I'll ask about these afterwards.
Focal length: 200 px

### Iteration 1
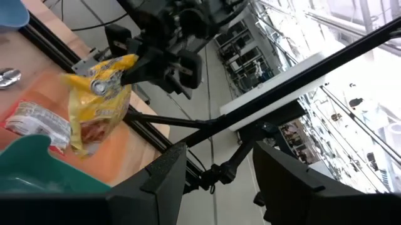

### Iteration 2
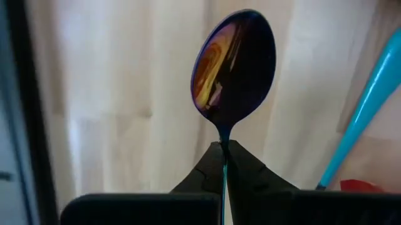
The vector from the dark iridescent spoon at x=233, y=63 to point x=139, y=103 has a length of 0.09m.
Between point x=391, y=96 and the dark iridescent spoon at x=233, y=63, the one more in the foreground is the dark iridescent spoon at x=233, y=63.
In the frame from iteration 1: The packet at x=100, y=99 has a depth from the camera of 0.26m.
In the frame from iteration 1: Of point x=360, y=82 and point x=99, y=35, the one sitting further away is point x=360, y=82.
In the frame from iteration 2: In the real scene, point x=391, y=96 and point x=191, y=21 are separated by 0.13m, point to point.
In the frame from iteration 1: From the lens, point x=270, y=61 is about 5.28m away.
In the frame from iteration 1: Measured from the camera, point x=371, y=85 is 3.92m away.
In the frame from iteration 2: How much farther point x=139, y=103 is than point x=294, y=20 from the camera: 0.03m.
